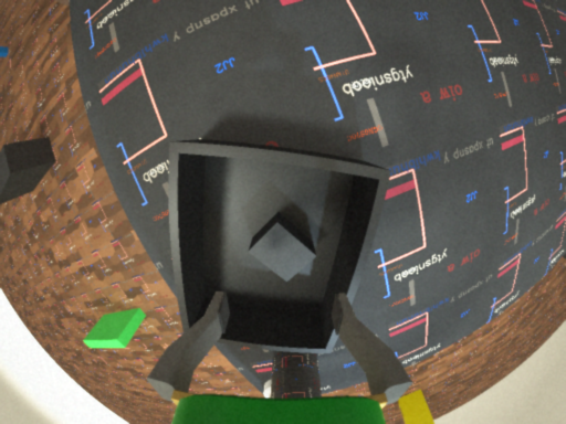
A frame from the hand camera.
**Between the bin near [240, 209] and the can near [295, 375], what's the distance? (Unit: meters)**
0.213

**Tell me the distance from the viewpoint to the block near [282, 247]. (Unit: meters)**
0.206

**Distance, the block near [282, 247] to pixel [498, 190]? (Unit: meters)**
0.303

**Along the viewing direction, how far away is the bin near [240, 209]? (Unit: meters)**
0.227

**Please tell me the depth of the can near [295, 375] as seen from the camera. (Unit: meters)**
0.232

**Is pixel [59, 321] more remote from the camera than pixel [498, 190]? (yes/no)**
yes

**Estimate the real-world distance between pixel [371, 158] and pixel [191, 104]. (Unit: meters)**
0.185

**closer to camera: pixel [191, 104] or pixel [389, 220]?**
pixel [191, 104]

